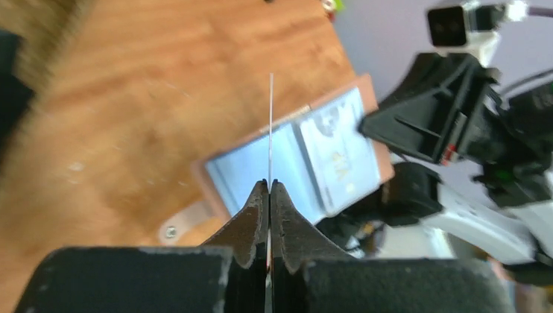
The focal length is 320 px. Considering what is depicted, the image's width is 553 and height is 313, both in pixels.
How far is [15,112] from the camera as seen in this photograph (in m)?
0.237

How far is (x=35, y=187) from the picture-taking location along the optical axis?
0.243 m

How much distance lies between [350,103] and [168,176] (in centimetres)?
19.3

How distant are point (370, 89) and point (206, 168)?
143mm

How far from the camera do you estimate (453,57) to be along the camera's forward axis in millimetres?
279

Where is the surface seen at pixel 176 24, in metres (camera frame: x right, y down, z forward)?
(-0.118, -0.155, 0.373)

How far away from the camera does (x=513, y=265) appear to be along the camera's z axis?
0.509m

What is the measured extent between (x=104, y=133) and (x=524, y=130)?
39.3 cm

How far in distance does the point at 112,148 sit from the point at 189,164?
8.0cm

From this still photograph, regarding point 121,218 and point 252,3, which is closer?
point 121,218

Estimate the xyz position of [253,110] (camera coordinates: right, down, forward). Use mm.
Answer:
(-31, -63, 439)

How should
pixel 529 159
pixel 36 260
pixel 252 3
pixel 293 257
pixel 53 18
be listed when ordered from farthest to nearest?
pixel 252 3 → pixel 529 159 → pixel 53 18 → pixel 36 260 → pixel 293 257

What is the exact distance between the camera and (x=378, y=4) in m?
0.671

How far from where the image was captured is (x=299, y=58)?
547mm

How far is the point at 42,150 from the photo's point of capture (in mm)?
251

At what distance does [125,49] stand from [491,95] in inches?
13.81

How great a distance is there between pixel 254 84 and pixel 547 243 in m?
0.464

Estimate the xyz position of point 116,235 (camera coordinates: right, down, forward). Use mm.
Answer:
(-139, 68, 279)

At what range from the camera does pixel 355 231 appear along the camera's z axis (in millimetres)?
539

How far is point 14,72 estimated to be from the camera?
242mm

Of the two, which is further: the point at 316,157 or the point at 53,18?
the point at 53,18

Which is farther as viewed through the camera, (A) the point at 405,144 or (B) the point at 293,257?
(A) the point at 405,144

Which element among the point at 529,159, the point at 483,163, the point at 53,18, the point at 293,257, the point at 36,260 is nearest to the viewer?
the point at 293,257
